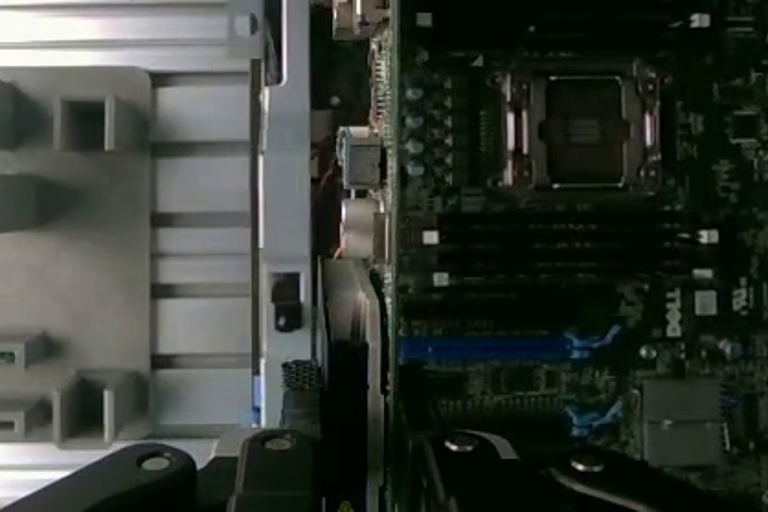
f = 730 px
Question: How about the CPU socket, does it exceed 20 cm across? Reply YES or NO.
Answer: NO

Question: From where this photo was taken, how far away is the motherboard? Roughly is fine.
Answer: Its depth is about 39 cm.

